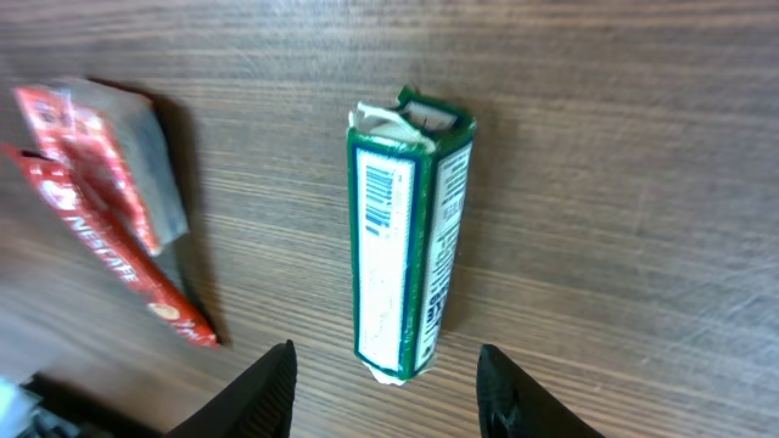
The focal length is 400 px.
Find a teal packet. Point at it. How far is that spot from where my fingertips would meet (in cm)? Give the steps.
Where the fingertips would meet: pixel (384, 363), depth ≈ 9.5 cm
Teal packet: pixel (409, 140), depth ≈ 10.0 cm
Forward = object depth − fingertip depth = 10.0 − 9.5 = 0.5 cm
Right of the fingertips ≈ 0.6 cm
Down from the fingertips ≈ -5.5 cm
Total distance = √(forward² + right² + down²) = √(0.5² + 0.6² + (-5.5)²) = 5.6 cm
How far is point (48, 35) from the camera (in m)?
0.18
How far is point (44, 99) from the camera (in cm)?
16.0
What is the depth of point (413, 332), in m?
0.14
